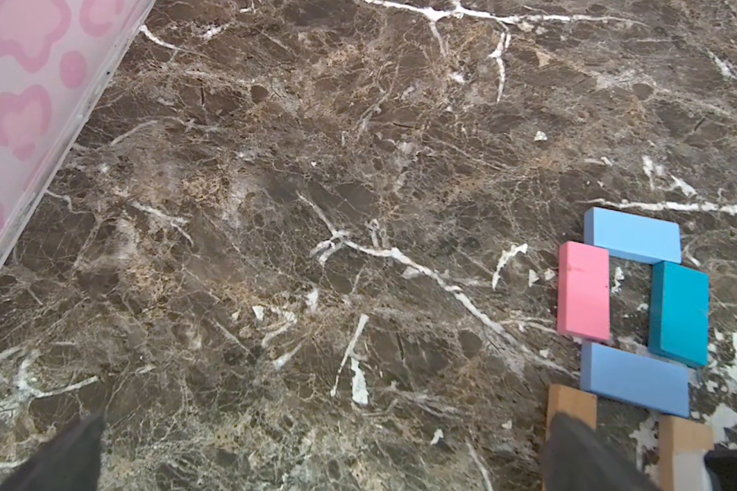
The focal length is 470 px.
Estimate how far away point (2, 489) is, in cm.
7.1
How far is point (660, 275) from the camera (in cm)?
32.9
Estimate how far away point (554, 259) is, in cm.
34.6
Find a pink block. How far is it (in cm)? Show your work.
Location: (585, 261)
Edge pixels: (558, 291), (608, 291)
Apparent span = 608 - 558 = 50 px
Real span ≈ 3.5 cm
Depth = focal length * real span / apparent span = 470 * 3.5 / 50 = 32.9 cm
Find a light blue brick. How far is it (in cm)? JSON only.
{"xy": [650, 383], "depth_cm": 29.9}
